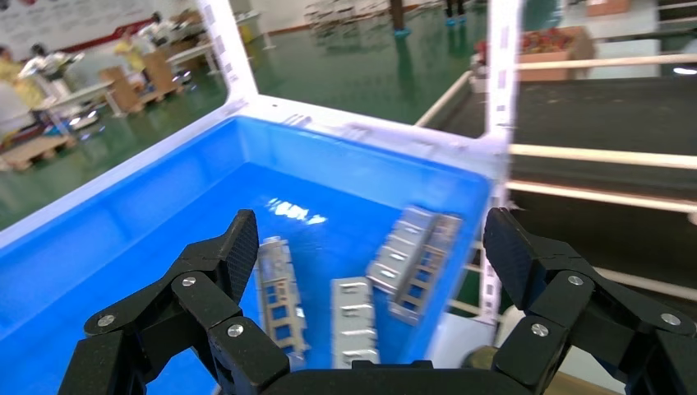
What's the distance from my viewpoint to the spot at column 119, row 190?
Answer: 0.39 meters
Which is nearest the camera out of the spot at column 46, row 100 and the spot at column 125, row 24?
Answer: The spot at column 46, row 100
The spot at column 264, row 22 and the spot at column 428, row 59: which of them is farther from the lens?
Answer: The spot at column 264, row 22
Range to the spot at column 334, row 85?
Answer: 4.14 meters
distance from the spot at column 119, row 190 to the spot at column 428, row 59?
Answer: 4.61 meters
